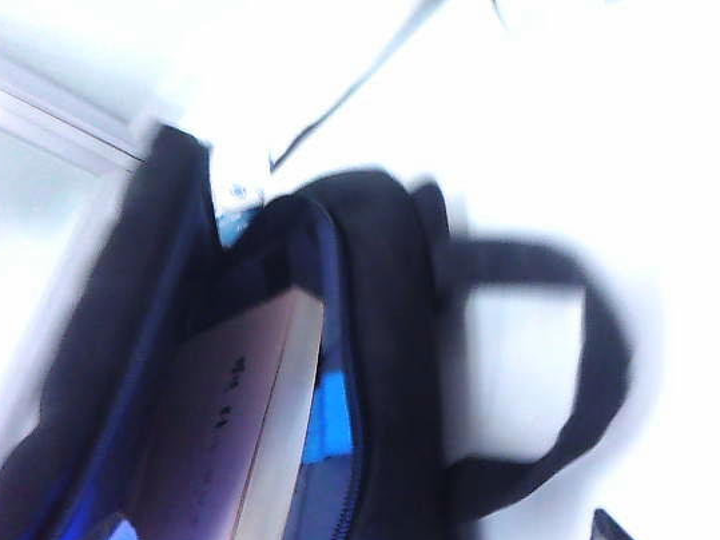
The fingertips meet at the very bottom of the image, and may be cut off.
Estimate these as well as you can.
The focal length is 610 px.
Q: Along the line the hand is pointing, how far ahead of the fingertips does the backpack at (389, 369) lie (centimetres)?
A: 13.6 centimetres
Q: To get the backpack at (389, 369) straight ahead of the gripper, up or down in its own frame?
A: down
